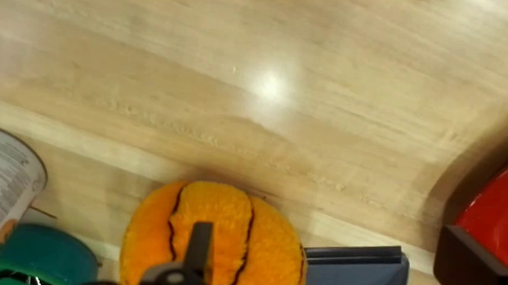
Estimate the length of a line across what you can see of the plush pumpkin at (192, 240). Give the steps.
Real size: about 12.5 cm
Endpoints: (128, 227), (306, 265)
Apparent size = sqrt((306 - 128)^2 + (265 - 227)^2) = 182 px
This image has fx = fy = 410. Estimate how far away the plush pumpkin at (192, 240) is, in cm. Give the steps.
Depth = focal length * real size / apparent size = 410 * 12.5 / 182 = 28.2 cm
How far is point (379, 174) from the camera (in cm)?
28.6
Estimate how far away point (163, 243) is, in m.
0.255
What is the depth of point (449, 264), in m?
0.150
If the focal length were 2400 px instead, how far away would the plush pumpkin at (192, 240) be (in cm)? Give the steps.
Depth = focal length * real size / apparent size = 2400 * 12.5 / 182 = 164.8 cm
